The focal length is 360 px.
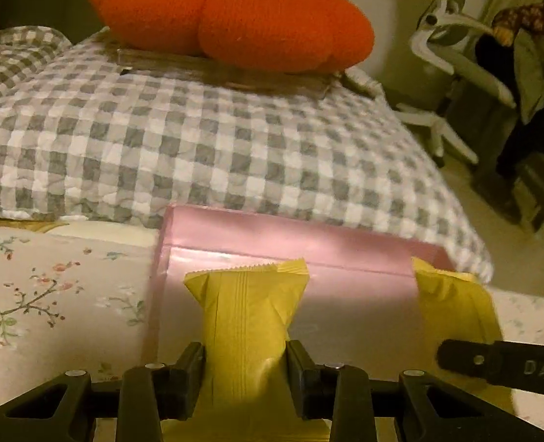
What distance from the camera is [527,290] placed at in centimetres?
104.4

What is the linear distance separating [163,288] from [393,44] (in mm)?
2116

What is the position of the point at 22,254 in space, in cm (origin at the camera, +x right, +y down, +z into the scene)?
(-19.2, 2.1, 23.4)

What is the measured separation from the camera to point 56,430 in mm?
55

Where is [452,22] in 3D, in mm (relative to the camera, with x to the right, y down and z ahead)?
(750, -836, 1216)

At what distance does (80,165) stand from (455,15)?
1.549 meters

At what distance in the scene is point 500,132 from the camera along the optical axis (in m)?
1.444

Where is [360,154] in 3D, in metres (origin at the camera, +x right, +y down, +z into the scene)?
(0.088, -0.067, 0.353)

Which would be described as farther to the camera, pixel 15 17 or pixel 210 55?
pixel 15 17

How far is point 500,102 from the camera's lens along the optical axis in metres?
1.291

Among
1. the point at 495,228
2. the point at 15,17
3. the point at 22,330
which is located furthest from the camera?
the point at 495,228

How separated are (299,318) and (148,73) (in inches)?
12.04

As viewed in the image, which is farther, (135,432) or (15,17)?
(15,17)

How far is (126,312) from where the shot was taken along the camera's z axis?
0.230 metres

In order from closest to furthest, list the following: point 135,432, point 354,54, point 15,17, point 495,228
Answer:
1. point 135,432
2. point 354,54
3. point 15,17
4. point 495,228

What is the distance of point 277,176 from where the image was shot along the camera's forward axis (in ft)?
1.017

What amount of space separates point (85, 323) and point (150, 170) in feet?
0.428

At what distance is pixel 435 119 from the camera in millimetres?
1640

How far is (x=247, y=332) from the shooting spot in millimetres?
134

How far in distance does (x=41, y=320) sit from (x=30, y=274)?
44 millimetres

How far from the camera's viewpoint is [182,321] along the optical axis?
0.238 meters

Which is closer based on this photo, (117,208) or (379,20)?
(117,208)

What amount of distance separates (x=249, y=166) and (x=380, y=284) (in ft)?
0.518
